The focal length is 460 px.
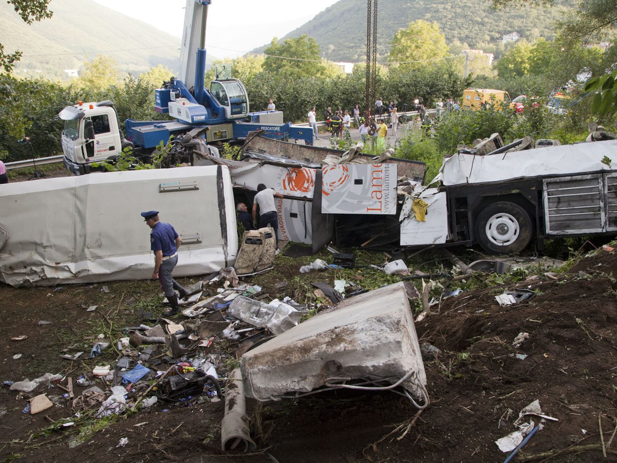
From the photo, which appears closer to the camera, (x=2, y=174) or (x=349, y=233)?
(x=349, y=233)

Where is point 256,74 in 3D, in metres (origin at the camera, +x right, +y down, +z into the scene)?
(-3.55, -10.88, 31.49)

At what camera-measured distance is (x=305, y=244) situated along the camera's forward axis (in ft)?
30.4

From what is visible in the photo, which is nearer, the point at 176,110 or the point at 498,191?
the point at 498,191

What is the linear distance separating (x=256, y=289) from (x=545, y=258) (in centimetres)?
463

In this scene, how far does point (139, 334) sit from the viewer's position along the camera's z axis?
6.15 meters

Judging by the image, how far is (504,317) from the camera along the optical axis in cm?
455

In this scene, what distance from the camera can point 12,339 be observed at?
634 cm

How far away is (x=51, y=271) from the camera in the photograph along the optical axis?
7.77 m

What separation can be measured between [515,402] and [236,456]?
2047 mm

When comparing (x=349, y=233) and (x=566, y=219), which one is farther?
(x=349, y=233)

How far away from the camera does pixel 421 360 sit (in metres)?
3.34

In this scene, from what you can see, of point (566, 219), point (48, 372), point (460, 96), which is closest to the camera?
point (48, 372)

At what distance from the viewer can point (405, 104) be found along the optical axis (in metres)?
34.2

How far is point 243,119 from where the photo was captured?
16.6 metres

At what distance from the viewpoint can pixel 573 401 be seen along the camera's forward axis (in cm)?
305

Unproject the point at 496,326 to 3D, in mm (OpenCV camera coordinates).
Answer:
(1849, 936, 4443)

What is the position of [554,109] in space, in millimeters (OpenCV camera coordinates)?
(7861, -3885, 14413)

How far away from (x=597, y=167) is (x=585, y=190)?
386mm

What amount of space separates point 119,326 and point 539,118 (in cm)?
1295

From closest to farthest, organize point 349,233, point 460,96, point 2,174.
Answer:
1. point 349,233
2. point 2,174
3. point 460,96

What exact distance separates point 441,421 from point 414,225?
5.09 meters

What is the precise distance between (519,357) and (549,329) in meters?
0.51
